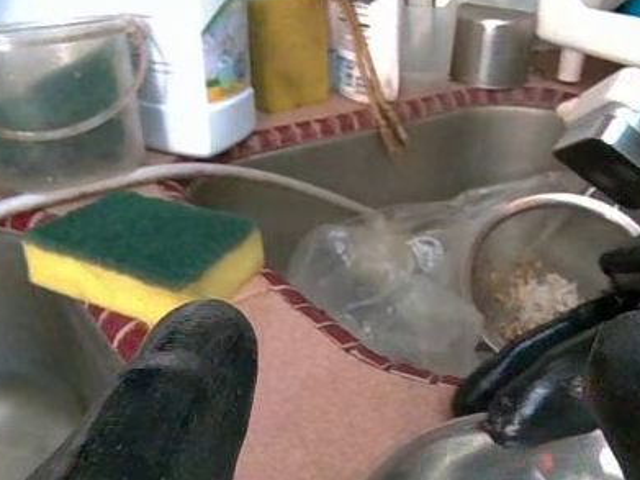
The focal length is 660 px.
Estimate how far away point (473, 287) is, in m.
0.533
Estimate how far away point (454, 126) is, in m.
0.625
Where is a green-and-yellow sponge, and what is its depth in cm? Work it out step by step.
Position in the image: (130, 254)
Endpoints: (26, 235), (245, 279)
Size in pixels = sqrt((245 - 26)^2 + (279 - 235)^2) = 223 px
Real size ≈ 10.6 cm
Distance = focal length * real size / size in pixels = 660 * 10.6 / 223 = 31.4 cm
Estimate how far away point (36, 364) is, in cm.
41.9
